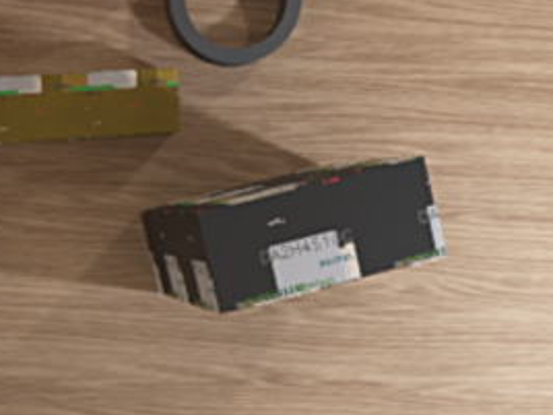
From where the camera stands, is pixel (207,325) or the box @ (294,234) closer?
The box @ (294,234)
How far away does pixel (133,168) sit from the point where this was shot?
Approximately 102.0 centimeters
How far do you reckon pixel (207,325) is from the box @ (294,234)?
Approximately 22.6 centimeters
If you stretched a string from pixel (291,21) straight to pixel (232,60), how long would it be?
Approximately 5.3 centimeters
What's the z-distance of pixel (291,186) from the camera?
Approximately 83.6 centimeters
